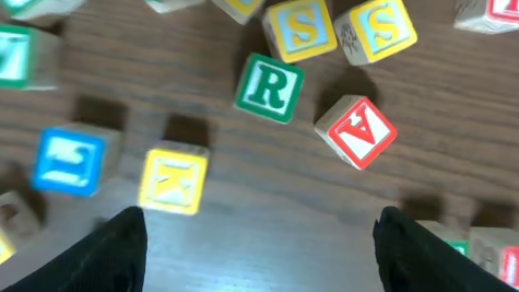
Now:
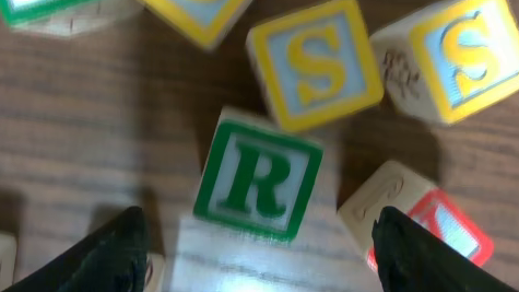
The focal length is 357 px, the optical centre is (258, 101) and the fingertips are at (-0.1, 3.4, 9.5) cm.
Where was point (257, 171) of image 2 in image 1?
[270, 81]
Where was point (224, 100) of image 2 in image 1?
[251, 50]
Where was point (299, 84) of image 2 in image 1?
[293, 36]
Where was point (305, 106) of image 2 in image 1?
[295, 48]
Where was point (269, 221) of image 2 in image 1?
[275, 109]
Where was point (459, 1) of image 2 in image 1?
out of view
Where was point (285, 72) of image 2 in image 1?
[286, 30]
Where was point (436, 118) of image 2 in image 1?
[365, 61]
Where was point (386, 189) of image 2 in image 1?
[340, 106]
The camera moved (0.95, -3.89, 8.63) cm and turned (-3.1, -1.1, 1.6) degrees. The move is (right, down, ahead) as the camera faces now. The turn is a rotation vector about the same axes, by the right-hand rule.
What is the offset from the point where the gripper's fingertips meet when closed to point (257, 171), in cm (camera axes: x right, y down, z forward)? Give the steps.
In image 1: (270, 81)
Lens distortion: small
With the camera's turn undone = (270, 81) rotated by (3.1, 1.1, -1.6) degrees = (276, 61)
Shift in y = 61 - 171 = -110 px
Pixels from centre = 61 - 101 = -40 px
Depth = (focal length * move down - pixels from centre * move ahead) / shift = (357 * (-3.89) - (-40) * 8.63) / (-110) = (-1388.73 - (-345.2)) / (-110) = -1043.53 / (-110) = 9.5 cm
Right of the camera = (x - centre x) * depth / focal length = (257 - 258) * 9.5 / 357 = 0.0 cm
Down from the camera = (y - centre y) * depth / focal length = (171 - 101) * 9.5 / 357 = 1.9 cm
Offset = (right, down, depth) - fingertips = (0.0, 1.9, 9.5) - (-0.1, 3.4, 9.5) = (0.1, -1.5, 0.0) cm
Between the fingers? maybe
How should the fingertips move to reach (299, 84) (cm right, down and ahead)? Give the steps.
In image 1: (293, 36)
Lens distortion: small
With the camera's turn undone = (293, 36) rotated by (3.1, 1.1, -1.6) degrees = (298, 15)
Shift in y = 15 - 84 = -69 px
Pixels from centre = 15 - 101 = -86 px
Depth = (focal length * move down - pixels from centre * move ahead) / shift = (357 * (-3.89) - (-86) * 8.63) / (-69) = (-1388.73 - (-742.18)) / (-69) = -646.55 / (-69) = 9.4 cm
Right of the camera = (x - centre x) * depth / focal length = (299 - 258) * 9.4 / 357 = 1.1 cm
Down from the camera = (y - centre y) * depth / focal length = (84 - 101) * 9.4 / 357 = -0.4 cm
Offset = (right, down, depth) - fingertips = (1.1, -0.4, 9.4) - (-0.1, 3.4, 9.5) = (1.2, -3.8, -0.1) cm
Between the fingers? no
